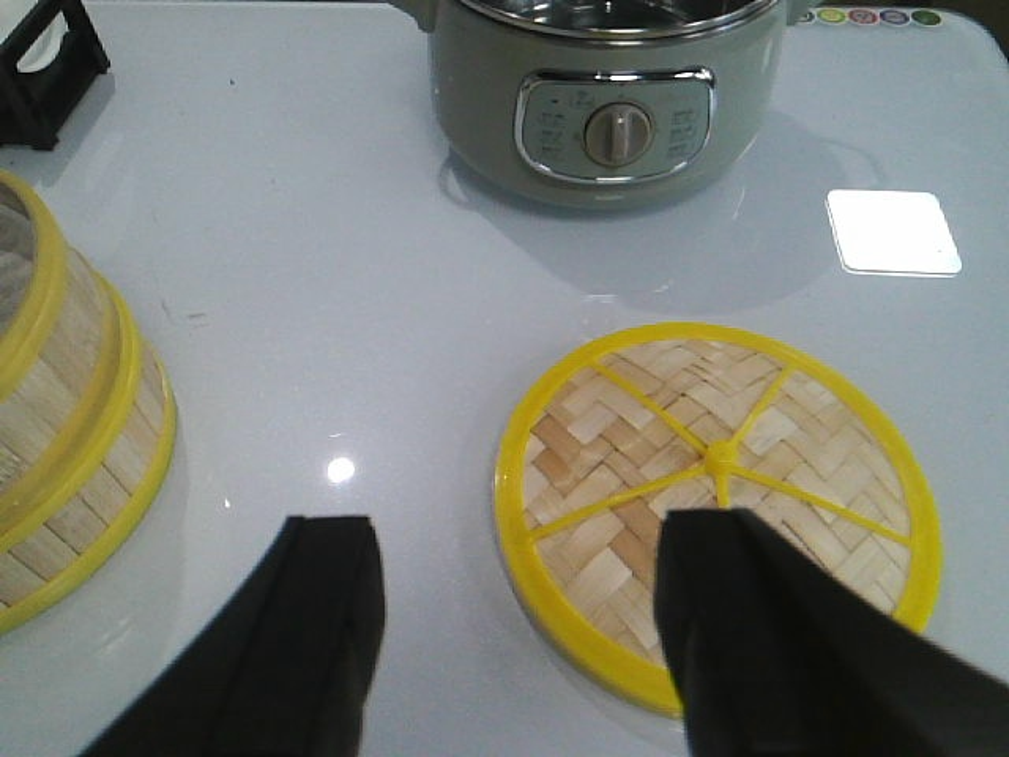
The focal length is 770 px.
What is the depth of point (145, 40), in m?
0.707
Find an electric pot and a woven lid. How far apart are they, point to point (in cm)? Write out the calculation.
Electric pot: pixel (584, 103), depth ~ 45.9 cm
Woven lid: pixel (667, 417), depth ~ 40.7 cm
Difference in the image plane ~ 18.5 cm
Depth difference = 45.9 - 40.7 = 5.2 cm
Straight-line distance = sqrt(difference in the image plane**2 + depth difference**2) = sqrt(18.5**2 + 5.2**2) = 19.2 cm
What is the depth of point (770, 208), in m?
0.557
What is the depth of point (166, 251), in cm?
53.9
